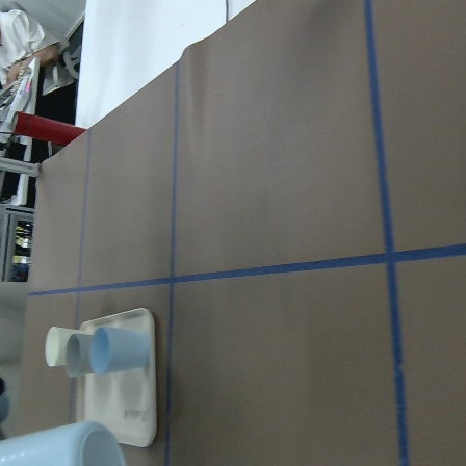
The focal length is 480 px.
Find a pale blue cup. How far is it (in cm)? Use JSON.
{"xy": [117, 348], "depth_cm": 76.3}
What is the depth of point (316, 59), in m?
0.590
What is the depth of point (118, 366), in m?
0.767
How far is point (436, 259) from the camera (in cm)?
43.2
